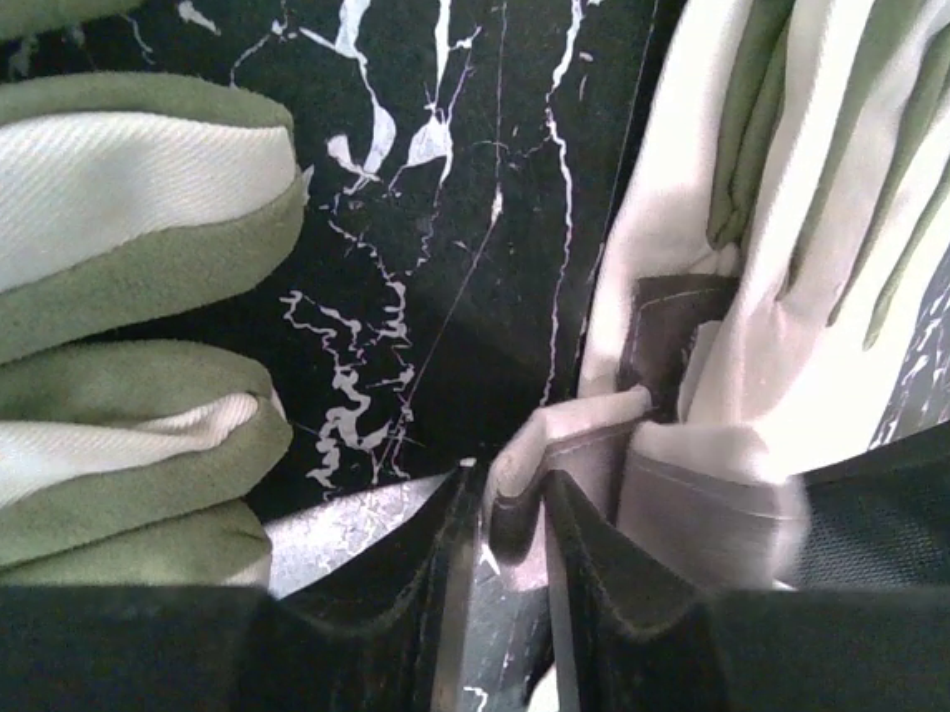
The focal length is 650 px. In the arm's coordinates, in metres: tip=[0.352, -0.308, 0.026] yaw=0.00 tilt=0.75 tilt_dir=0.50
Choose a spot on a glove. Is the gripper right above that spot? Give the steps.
Glove: pixel (151, 188)
Going straight down, the gripper lands at: (476, 456)
Gap right in the image ≈ -0.057 m
Gap up in the image ≈ 0.075 m
Image right, in the arm's axes = (cos(yaw), sin(yaw)) = (cos(0.00), sin(0.00)) = (1.000, 0.000)
Image up, in the arm's axes = (-sin(yaw), cos(yaw)) = (0.000, 1.000)
Move = gap right * image right + gap up * image up = -0.057 * (1.000, 0.000) + 0.075 * (0.000, 1.000) = (-0.057, 0.075) m
Target = tip + move = (0.352, -0.308) + (-0.057, 0.075) = (0.295, -0.233) m
Length of the move = sqrt((-0.057)^2 + 0.075^2) = 0.094 m
Lined up (within 0.02 m)? 0.094 >= 0.02, so no
